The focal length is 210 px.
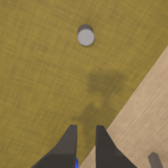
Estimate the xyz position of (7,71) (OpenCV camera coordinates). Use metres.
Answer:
(-0.159, -0.026, 0.439)

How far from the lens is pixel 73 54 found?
423 millimetres

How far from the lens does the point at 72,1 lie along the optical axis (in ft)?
1.218

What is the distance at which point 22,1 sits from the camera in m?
0.370

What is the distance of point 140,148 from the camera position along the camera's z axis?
1784 millimetres

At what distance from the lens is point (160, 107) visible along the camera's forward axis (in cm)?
156.3

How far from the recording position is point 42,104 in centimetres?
48.5

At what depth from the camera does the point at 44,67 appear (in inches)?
17.18

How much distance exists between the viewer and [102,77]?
1.480ft

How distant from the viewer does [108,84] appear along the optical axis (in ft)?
1.514
